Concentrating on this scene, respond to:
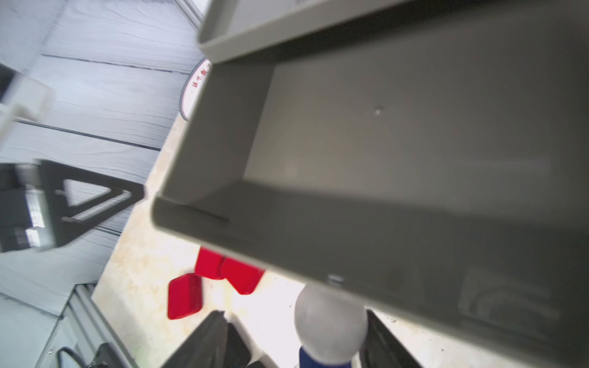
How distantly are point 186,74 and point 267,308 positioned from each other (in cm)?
61.4

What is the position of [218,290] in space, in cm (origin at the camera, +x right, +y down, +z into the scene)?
(-11.7, 14.1, 33.1)

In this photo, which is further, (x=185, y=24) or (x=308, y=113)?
(x=185, y=24)

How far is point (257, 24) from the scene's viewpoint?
99mm

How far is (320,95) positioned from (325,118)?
16mm

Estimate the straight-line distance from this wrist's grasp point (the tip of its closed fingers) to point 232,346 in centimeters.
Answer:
22.6

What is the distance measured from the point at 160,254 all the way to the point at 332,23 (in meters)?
0.469

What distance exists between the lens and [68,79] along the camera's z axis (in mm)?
430

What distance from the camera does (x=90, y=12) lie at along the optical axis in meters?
0.429

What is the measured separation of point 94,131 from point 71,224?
44.9 centimetres

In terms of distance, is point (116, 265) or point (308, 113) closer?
point (308, 113)

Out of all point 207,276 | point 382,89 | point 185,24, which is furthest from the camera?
point 185,24

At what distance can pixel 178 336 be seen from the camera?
1.112ft

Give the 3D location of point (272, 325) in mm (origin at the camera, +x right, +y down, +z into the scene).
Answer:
(-25, 160, 273)

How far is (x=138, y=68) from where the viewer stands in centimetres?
51.0

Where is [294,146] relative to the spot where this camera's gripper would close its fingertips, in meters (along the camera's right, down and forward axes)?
(0.001, -0.079, 0.031)

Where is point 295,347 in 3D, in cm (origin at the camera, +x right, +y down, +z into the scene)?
(0.6, 17.3, 25.2)

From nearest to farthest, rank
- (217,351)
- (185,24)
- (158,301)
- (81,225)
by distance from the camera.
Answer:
(217,351)
(81,225)
(158,301)
(185,24)

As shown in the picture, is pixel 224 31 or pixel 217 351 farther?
pixel 224 31

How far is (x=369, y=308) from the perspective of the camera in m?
0.077

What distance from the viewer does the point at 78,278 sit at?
19.71 inches

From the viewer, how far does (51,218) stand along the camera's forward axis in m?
0.154

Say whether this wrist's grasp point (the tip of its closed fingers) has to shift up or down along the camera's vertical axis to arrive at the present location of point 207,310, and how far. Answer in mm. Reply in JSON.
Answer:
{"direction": "down", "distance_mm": 120}

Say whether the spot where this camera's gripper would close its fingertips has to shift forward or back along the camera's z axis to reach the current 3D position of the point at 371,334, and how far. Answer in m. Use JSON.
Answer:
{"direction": "back", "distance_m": 0.021}

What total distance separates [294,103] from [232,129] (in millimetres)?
42

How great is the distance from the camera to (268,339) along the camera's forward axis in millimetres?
270

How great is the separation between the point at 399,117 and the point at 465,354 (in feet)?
0.714
